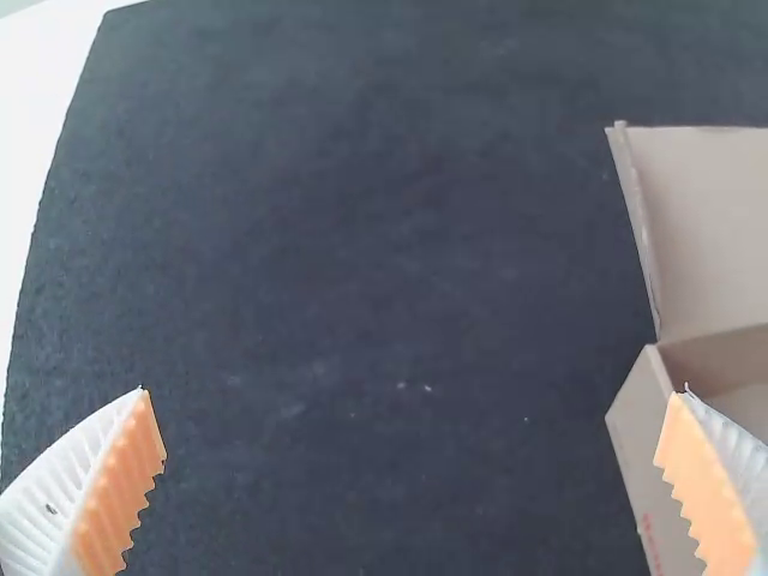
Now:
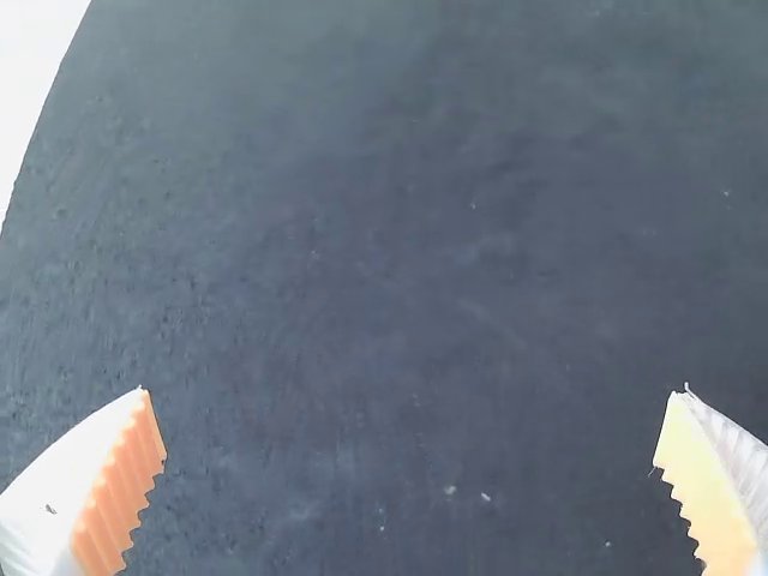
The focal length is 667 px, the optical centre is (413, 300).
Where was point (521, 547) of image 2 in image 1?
[457, 423]
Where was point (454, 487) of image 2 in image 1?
[403, 383]
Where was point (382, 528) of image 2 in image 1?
[352, 415]
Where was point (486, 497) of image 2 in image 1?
[428, 388]
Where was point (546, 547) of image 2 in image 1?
[477, 423]
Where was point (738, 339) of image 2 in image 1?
[618, 274]
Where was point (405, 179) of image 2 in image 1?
[351, 182]
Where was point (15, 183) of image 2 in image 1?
[40, 202]
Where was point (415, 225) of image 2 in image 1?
[361, 212]
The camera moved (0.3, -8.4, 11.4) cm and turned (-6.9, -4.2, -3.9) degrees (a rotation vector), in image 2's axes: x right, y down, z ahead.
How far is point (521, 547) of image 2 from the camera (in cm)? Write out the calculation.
In image 1: (457, 423)
Lens distortion: too large to triangulate
Estimated depth ≈ 27.9 cm
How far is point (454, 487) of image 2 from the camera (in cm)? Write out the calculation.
In image 1: (403, 383)
Lens distortion: too large to triangulate
Estimated depth ≈ 29.4 cm
